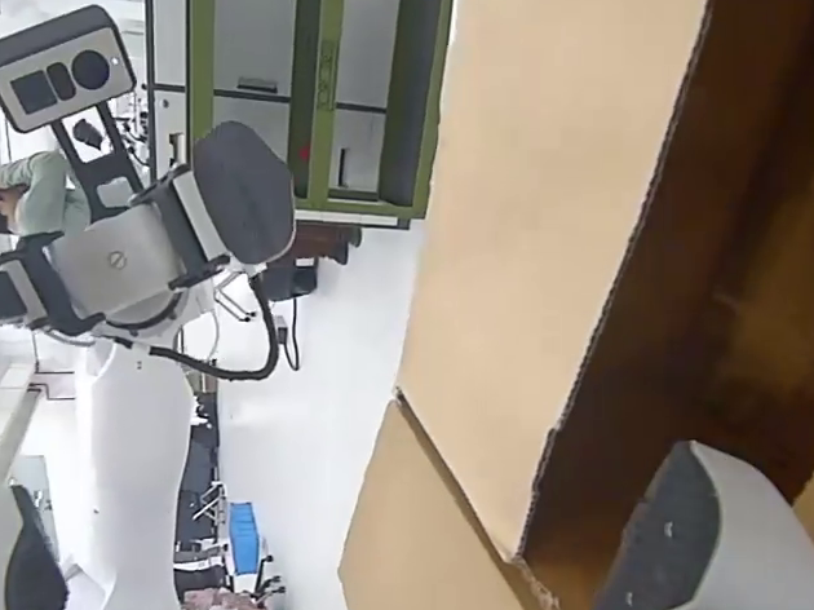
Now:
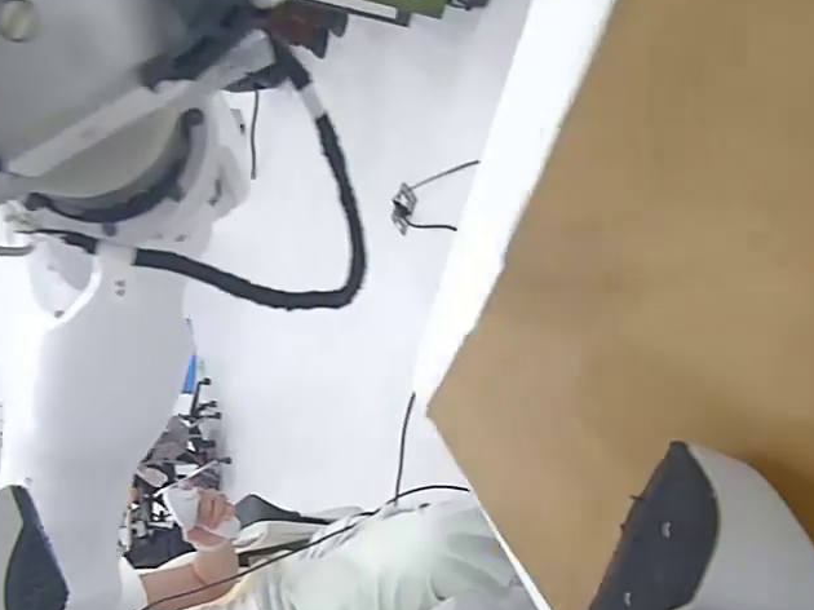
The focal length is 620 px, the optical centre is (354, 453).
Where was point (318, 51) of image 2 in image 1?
[341, 259]
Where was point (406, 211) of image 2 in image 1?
hidden
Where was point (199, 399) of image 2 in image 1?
[264, 577]
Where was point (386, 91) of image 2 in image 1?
[397, 280]
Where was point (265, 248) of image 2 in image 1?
[311, 427]
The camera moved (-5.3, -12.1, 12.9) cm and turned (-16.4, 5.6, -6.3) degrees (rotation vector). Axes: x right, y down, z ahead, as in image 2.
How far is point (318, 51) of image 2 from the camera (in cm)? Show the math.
Match in image 1: (341, 259)
Lens distortion: too large to triangulate
Depth: about 221.4 cm
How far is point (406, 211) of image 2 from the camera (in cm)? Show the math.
Match in image 1: hidden, so can't triangulate
Depth: about 178.8 cm
